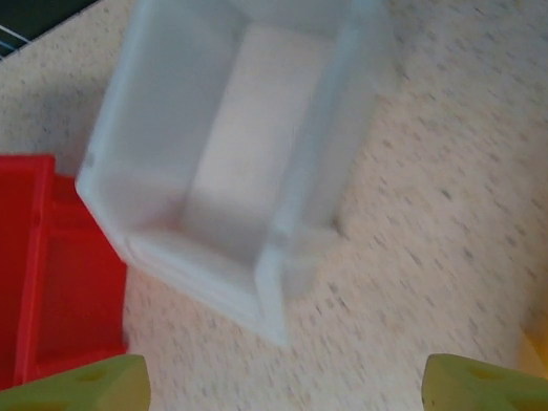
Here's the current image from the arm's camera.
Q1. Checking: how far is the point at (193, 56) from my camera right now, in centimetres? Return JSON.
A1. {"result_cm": 23.9}

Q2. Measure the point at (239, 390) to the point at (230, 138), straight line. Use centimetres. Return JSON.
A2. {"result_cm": 15.7}

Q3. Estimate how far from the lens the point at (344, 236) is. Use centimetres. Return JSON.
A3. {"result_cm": 22.9}

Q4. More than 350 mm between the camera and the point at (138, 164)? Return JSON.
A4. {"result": false}

